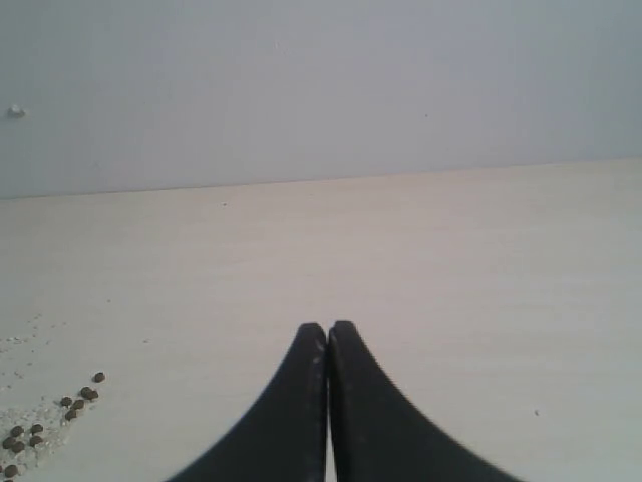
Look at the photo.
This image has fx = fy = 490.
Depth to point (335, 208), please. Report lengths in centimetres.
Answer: About 61.1 cm
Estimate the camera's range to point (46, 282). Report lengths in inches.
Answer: About 20.4 in
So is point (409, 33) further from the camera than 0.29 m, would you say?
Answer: Yep
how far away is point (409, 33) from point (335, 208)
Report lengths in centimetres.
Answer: About 22.4 cm
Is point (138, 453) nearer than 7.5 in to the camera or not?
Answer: Nope
